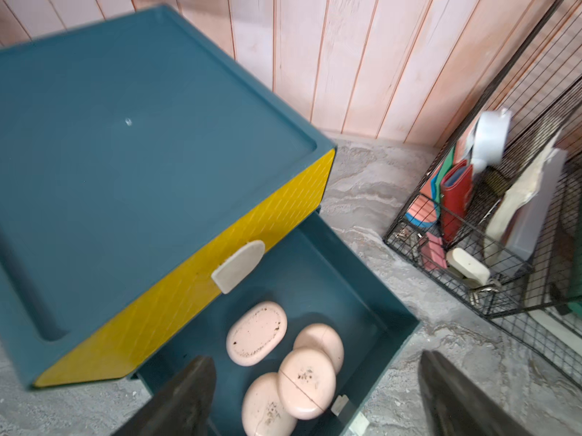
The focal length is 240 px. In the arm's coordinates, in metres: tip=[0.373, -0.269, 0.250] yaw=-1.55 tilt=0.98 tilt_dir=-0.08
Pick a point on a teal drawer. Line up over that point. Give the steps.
Teal drawer: at (310, 274)
Where the gripper would land: (294, 365)
Error right in the image ~ 0.016 m
Error up in the image ~ 0.082 m
Image right, in the arm's axes = (cos(yaw), sin(yaw)) = (cos(-1.55), sin(-1.55)) = (0.021, -1.000)
Image up, in the arm's axes = (-sin(yaw), cos(yaw)) = (1.000, 0.021)
Move = error right * image right + error up * image up = 0.016 * (0.021, -1.000) + 0.082 * (1.000, 0.021) = (0.082, -0.014) m
New position = tip + move = (0.373, -0.269) + (0.082, -0.014) = (0.455, -0.283) m
Distance to move = sqrt(0.082**2 + (-0.014)**2) = 0.083 m
Lined up to begin with (within 0.02 m)? 0.083 >= 0.02, so no
